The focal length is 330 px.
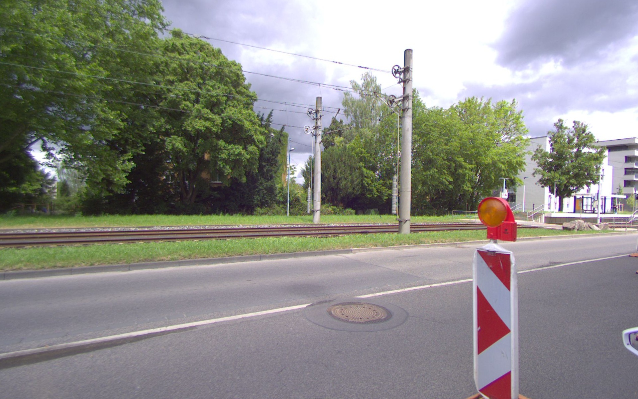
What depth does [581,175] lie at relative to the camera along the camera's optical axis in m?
46.0

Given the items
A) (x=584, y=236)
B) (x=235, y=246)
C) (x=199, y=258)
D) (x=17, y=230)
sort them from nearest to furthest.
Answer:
1. (x=199, y=258)
2. (x=235, y=246)
3. (x=17, y=230)
4. (x=584, y=236)

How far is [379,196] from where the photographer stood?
1681 inches

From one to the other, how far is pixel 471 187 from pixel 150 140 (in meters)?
41.2

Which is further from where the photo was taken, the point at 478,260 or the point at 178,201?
the point at 178,201

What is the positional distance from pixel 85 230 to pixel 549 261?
17640 mm

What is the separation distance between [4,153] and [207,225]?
16140 millimetres

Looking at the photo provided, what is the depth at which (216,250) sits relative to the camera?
8377 mm

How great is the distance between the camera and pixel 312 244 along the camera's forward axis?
389 inches

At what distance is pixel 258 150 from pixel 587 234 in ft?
80.6

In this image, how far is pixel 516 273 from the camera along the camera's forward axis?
7.22 meters

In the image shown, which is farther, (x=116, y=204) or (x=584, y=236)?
(x=116, y=204)

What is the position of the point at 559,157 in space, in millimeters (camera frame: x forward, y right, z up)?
(46869, 34157, 6069)

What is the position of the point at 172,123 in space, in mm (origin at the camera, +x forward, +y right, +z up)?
(23984, -10895, 5541)

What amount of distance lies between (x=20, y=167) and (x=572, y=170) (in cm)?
6194

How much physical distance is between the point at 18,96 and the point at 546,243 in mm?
26215

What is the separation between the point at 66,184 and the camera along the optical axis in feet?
184

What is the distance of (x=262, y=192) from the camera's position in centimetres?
3268

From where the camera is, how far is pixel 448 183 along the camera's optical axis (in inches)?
1700

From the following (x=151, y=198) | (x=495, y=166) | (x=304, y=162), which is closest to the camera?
(x=151, y=198)

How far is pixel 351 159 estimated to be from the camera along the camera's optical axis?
38.4 m

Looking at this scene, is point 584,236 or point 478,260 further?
point 584,236

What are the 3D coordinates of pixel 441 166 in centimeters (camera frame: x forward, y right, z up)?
(4011, 1474, 415)
